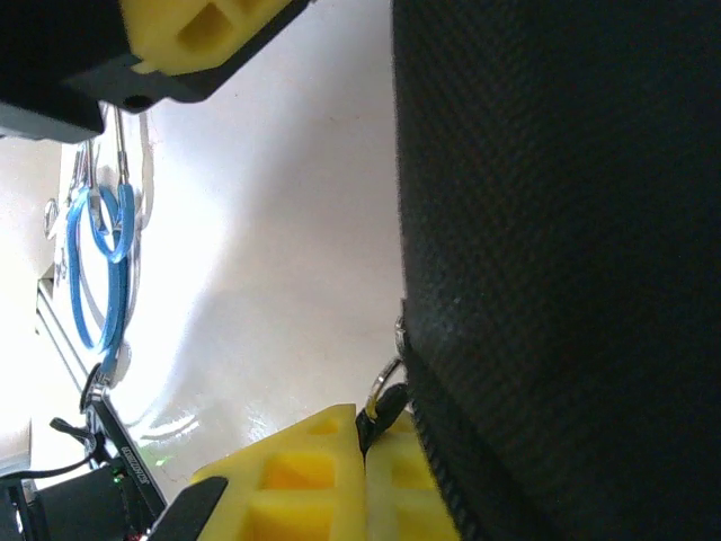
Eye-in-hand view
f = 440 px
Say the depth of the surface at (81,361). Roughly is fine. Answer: approx. 18 inches
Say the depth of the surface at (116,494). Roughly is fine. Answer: approx. 14 inches
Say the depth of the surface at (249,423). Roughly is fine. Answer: approx. 10 inches
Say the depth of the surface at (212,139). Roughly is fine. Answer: approx. 10 inches
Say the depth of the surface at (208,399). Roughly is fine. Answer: approx. 11 inches
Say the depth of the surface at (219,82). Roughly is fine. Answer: approx. 4 inches
